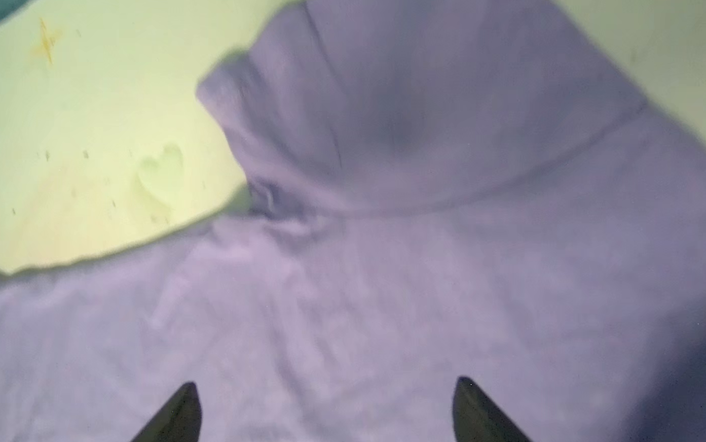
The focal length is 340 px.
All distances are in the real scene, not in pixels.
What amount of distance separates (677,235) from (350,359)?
14.5cm

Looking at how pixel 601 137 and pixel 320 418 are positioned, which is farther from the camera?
pixel 320 418

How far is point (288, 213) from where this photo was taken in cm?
18.0

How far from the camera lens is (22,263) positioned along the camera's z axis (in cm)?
21.5

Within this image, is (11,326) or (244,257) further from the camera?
(11,326)

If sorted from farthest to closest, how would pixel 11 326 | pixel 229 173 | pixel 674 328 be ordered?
pixel 11 326 > pixel 229 173 > pixel 674 328

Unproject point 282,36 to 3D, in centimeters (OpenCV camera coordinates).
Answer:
(-3.9, -9.5, 18.1)

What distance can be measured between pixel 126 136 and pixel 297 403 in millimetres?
179

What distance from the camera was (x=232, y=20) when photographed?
0.187m

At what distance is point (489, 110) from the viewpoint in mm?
163

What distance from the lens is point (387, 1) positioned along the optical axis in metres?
0.171

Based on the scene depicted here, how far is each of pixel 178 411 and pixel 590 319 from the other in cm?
15.9

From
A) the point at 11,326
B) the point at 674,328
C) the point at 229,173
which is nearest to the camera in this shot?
the point at 674,328

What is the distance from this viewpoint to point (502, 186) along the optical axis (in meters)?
0.162

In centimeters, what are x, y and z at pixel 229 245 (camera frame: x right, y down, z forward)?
(-6.9, 1.3, 18.6)

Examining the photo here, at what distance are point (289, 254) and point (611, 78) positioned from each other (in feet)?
0.536

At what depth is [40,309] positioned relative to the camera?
0.212m

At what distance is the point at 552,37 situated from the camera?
0.158 metres

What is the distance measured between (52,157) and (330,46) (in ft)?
0.656

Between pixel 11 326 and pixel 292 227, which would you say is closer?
pixel 292 227

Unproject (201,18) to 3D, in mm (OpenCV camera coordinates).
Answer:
(-91, -113, 191)

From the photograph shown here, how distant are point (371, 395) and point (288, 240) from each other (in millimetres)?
81

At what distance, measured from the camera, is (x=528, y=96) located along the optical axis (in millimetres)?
160
